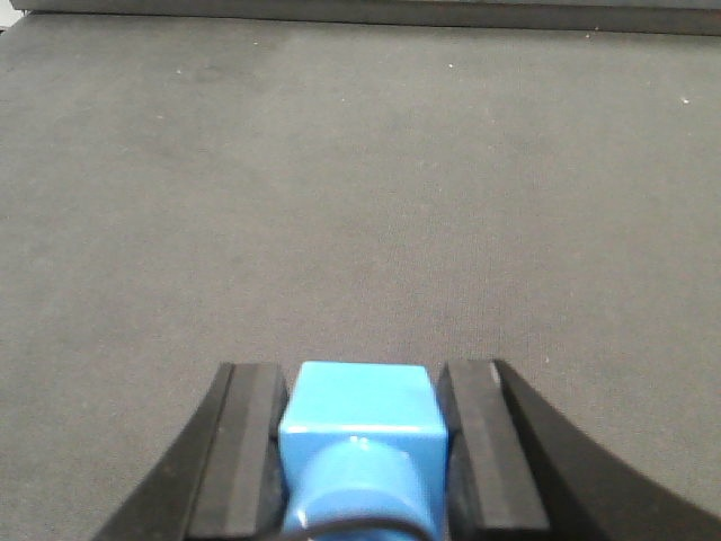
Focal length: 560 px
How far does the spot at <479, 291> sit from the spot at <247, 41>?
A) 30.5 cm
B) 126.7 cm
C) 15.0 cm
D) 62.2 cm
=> D)
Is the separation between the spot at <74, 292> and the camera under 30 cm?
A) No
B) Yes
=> A)
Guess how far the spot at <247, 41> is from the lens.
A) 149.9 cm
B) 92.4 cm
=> B)
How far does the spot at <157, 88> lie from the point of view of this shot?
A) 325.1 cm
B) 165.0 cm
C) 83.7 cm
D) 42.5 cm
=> C)
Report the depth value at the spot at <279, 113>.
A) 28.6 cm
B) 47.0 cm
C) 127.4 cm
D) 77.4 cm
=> D)
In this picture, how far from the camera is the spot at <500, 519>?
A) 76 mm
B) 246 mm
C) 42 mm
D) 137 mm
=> A)
